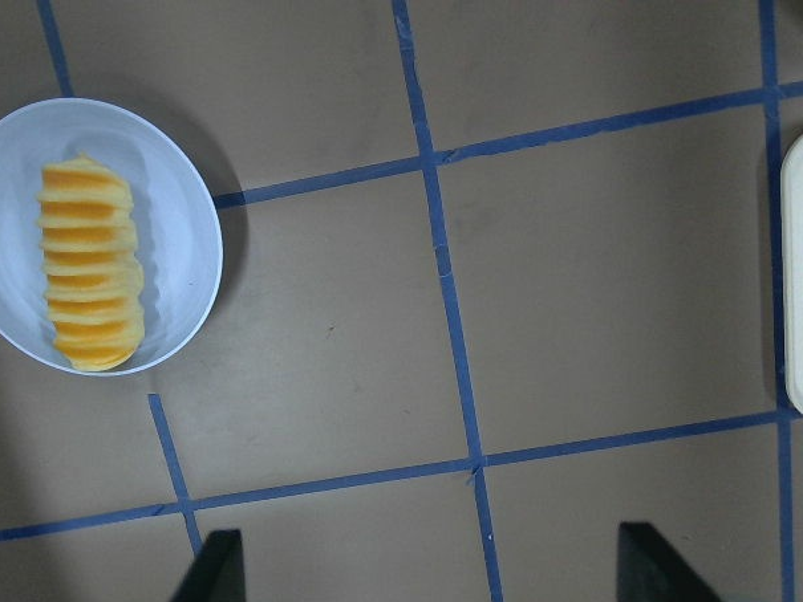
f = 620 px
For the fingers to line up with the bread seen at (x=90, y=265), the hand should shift 21.3 centimetres to the left.
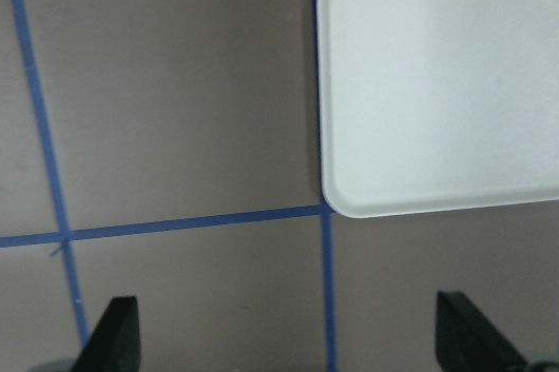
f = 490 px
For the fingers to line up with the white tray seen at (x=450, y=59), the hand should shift 15.8 centimetres to the right.
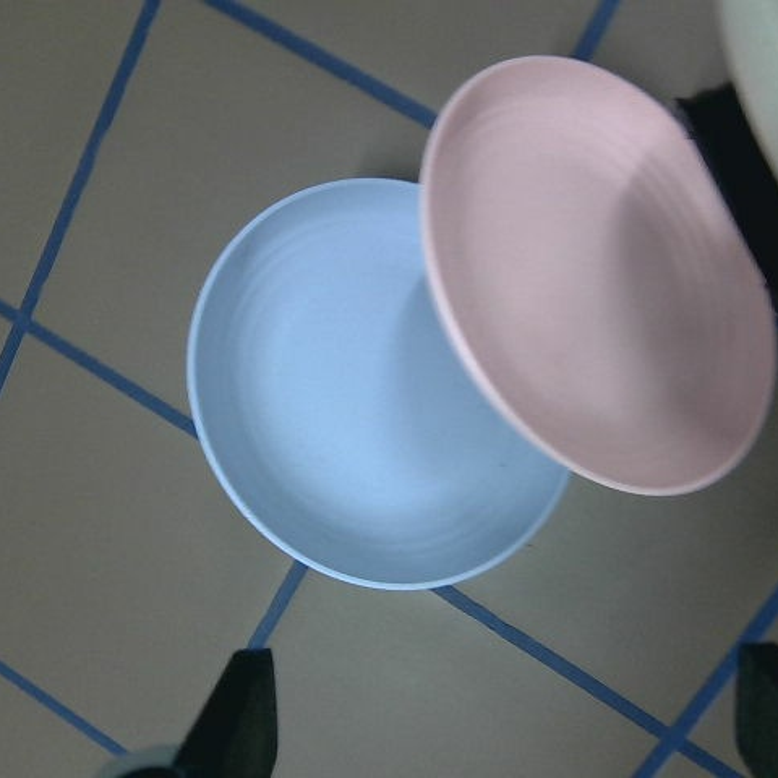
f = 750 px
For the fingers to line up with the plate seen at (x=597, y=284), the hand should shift 5.7 centimetres to the right.
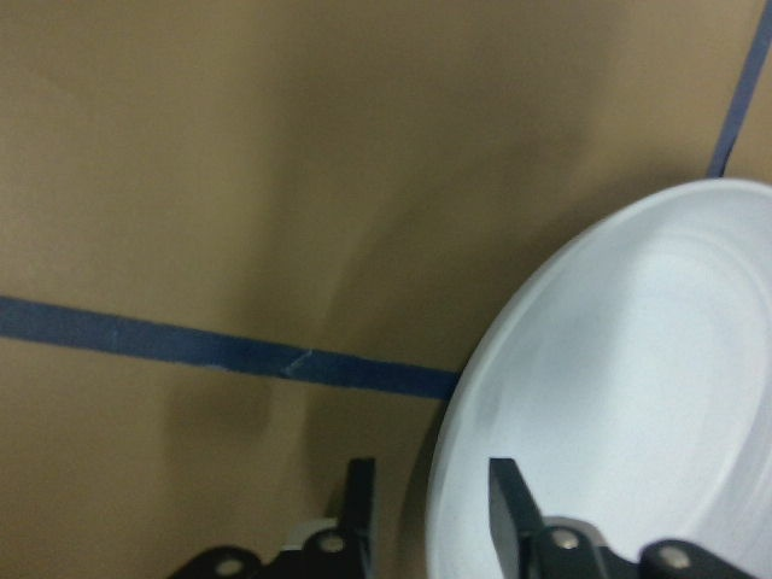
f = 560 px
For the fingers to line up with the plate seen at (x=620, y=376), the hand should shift 7.5 centimetres to the right.
